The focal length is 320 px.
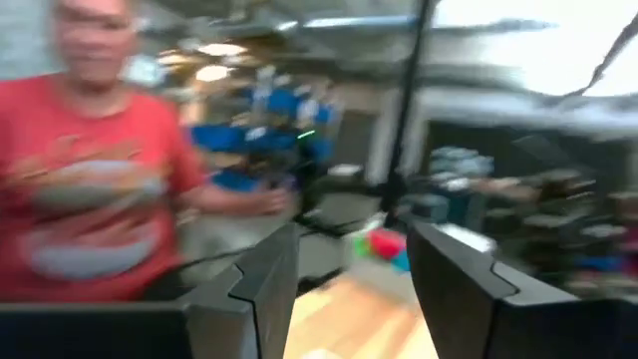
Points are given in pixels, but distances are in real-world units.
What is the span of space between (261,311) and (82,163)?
2.209ft

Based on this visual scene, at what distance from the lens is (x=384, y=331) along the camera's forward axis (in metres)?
0.50

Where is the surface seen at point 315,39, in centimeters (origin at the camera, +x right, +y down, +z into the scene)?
(-5.7, -170.2, 389.5)

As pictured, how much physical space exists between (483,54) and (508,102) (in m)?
0.55

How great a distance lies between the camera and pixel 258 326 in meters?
0.07

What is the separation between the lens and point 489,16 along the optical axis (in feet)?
10.28

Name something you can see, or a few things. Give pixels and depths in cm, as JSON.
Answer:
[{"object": "red shirt", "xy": [95, 199], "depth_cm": 60.2}]

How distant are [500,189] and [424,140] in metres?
0.79

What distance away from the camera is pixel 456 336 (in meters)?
0.07

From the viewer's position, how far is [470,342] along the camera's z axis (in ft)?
0.22

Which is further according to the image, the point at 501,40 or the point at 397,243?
the point at 501,40

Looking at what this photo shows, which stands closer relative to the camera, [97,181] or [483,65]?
[97,181]

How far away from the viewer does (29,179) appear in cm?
55.2

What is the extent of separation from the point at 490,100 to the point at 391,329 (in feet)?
11.12

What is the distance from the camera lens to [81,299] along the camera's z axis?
24.96 inches

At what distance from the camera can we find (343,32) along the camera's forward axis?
3774 mm

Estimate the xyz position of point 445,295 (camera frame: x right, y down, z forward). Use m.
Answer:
(0.030, 0.028, 0.079)

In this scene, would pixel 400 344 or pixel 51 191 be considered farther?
pixel 51 191
